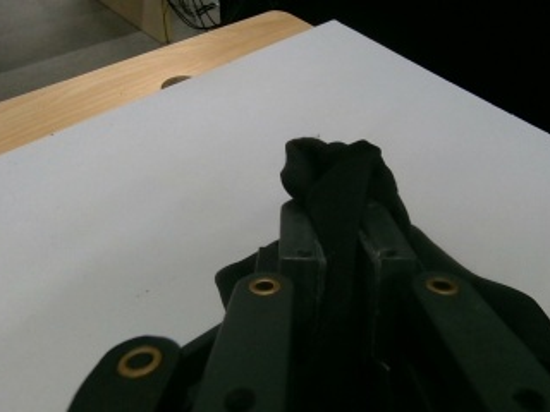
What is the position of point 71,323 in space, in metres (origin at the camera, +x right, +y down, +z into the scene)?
(-0.120, 0.070, 0.223)

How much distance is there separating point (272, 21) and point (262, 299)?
552 mm

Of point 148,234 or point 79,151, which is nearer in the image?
point 148,234

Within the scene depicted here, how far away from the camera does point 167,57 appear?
449mm

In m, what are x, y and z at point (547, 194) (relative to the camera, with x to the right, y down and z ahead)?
(0.261, -0.011, 0.344)

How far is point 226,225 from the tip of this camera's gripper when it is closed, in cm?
17.6

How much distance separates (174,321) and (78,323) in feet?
0.182

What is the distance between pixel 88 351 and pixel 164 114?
21.8cm

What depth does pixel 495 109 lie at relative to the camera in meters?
0.430

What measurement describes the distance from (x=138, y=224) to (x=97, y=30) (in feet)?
5.313

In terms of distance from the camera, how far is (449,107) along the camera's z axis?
0.420 meters

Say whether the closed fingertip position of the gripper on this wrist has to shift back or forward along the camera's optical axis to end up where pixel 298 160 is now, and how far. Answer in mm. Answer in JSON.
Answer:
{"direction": "forward", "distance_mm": 22}

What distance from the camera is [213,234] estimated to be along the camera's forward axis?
274mm

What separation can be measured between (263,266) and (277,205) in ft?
0.679

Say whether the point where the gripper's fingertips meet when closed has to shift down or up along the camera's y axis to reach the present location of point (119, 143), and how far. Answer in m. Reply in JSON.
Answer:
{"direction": "up", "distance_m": 0.060}

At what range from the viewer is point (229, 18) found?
1394 mm

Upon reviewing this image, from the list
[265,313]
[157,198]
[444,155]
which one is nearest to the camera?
[265,313]

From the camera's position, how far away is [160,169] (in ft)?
1.013

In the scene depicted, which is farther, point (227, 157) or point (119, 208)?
point (227, 157)

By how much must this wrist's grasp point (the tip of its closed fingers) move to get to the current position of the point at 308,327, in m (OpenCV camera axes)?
(-0.008, 0.020, -0.030)

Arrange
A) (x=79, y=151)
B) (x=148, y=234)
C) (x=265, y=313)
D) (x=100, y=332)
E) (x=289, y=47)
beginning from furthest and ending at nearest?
(x=289, y=47) > (x=79, y=151) > (x=148, y=234) > (x=100, y=332) > (x=265, y=313)

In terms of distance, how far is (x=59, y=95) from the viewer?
0.381 m

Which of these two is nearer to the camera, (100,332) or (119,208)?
(100,332)

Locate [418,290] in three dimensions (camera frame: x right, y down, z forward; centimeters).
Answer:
(2.7, 1.6, 6.9)

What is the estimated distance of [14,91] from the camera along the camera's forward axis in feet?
4.120

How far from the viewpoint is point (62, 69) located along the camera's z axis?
1.363 metres

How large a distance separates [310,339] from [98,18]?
1.927 meters
